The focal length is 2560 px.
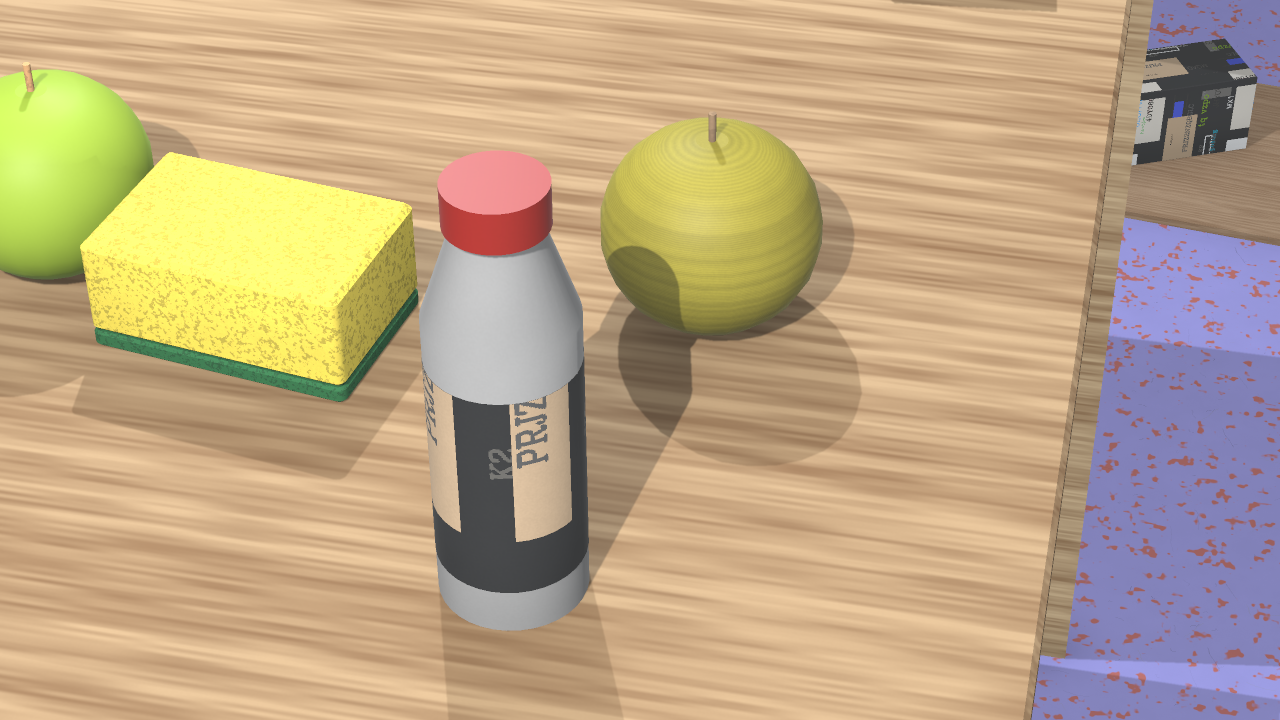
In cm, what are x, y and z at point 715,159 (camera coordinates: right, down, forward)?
(2.4, -6.4, 81.6)

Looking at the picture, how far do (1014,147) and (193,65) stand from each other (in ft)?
1.035

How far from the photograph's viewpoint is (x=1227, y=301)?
2.112 m

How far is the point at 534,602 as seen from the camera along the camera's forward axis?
738 mm

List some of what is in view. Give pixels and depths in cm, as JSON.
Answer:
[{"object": "bottle", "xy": [505, 399], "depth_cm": 69.0}]

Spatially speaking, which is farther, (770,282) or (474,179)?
(770,282)

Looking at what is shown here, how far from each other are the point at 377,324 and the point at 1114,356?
1305 millimetres

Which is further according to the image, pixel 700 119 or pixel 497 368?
pixel 700 119

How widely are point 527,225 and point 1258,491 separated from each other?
4.455 feet

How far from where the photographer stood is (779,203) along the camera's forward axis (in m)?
0.815

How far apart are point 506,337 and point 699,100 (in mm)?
307

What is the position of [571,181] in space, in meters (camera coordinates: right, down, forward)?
(-0.025, -0.064, 0.925)

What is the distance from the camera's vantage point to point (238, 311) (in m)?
0.817

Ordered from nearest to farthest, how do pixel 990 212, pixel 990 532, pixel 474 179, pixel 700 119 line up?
pixel 474 179 < pixel 990 532 < pixel 700 119 < pixel 990 212

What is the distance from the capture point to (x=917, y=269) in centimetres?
88.1

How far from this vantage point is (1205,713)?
1.745 metres

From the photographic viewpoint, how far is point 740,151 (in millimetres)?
820

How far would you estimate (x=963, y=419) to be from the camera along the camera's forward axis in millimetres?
818
